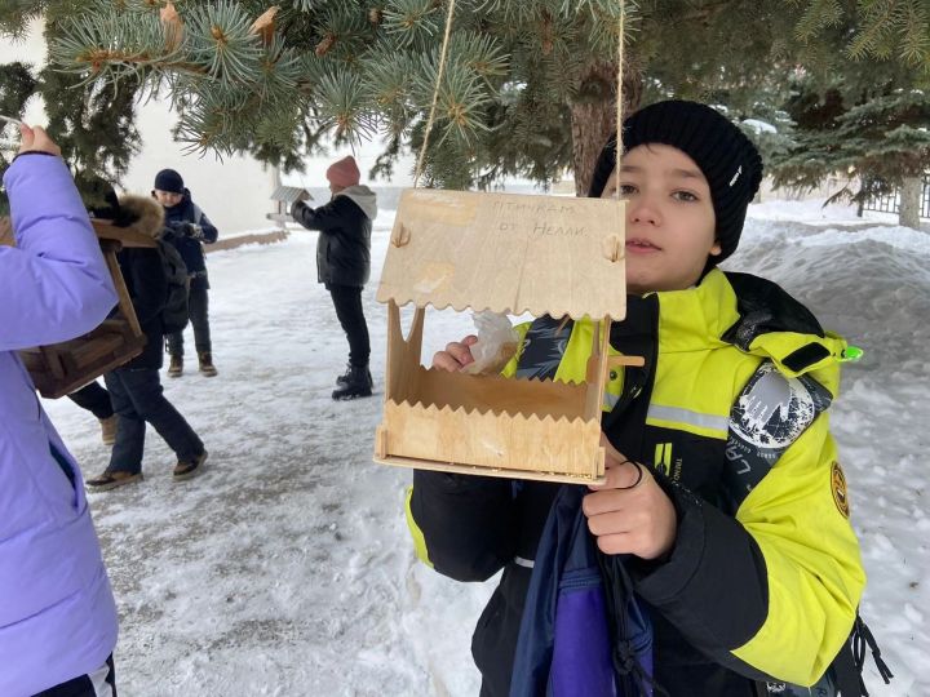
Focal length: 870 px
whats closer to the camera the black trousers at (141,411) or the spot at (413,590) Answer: the spot at (413,590)
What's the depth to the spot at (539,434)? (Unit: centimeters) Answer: approximately 92.9 centimeters
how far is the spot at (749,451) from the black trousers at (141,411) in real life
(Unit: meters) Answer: approximately 2.380 meters
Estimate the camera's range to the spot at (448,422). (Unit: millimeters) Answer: approximately 941 millimeters
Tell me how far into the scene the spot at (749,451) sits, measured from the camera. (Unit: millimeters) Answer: approximately 1083 millimeters
